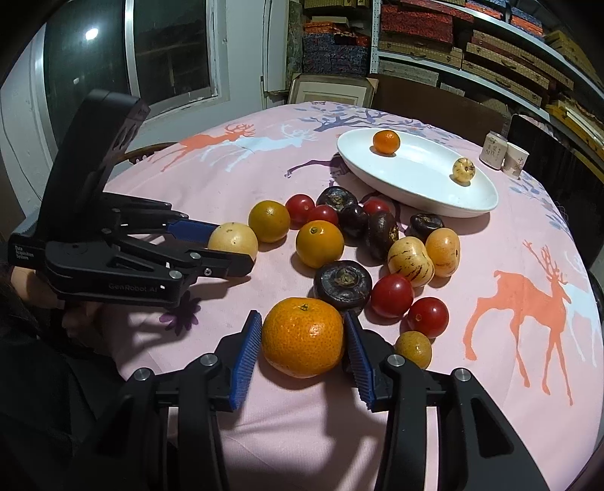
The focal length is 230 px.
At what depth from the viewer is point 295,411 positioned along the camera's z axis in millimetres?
110

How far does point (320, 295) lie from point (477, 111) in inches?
58.81

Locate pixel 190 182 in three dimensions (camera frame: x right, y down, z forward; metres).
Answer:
(-0.157, -0.104, 0.283)

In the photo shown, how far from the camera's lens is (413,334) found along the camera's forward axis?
0.420 feet

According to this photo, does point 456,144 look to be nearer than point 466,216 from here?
No

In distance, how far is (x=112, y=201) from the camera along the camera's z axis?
13.6 centimetres

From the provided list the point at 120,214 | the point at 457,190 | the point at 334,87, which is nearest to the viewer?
the point at 120,214

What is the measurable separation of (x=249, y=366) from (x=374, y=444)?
86 millimetres

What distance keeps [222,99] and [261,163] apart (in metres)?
1.333

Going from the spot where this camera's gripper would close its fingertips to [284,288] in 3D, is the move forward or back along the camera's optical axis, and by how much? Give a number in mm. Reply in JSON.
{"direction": "forward", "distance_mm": 46}

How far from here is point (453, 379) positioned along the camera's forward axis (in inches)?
2.41

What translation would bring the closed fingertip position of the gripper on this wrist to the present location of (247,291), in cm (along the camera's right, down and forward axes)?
(-4.4, -1.1, 4.1)

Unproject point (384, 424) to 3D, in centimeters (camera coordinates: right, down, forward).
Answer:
(4.7, 9.6, 10.3)

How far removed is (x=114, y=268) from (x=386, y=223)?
188 millimetres

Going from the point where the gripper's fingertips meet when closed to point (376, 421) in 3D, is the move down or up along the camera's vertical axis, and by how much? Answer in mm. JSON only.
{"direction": "down", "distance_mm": 58}

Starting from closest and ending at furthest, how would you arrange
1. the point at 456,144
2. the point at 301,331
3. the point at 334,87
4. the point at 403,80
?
1. the point at 301,331
2. the point at 456,144
3. the point at 403,80
4. the point at 334,87

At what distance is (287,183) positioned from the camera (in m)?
0.283

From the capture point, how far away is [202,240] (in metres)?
0.190

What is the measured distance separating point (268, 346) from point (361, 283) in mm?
79

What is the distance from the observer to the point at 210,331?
0.467ft

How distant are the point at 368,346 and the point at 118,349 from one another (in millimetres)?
171

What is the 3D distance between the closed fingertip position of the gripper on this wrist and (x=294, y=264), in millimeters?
71

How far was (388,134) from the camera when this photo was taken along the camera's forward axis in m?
0.324

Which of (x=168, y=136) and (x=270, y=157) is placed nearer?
(x=270, y=157)

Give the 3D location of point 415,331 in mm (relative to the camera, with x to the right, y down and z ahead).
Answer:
(72, 47, 132)

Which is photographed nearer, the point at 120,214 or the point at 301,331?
the point at 301,331

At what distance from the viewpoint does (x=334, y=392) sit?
0.391 feet
